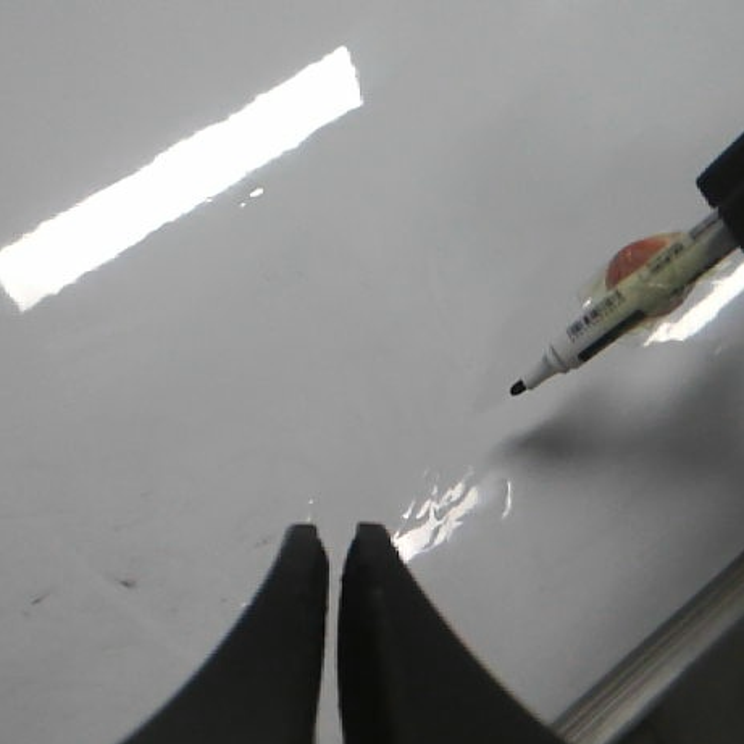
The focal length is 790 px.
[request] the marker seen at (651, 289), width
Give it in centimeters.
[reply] Around 1.4 centimeters
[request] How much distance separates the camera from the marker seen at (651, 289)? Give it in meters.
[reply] Around 0.257 meters
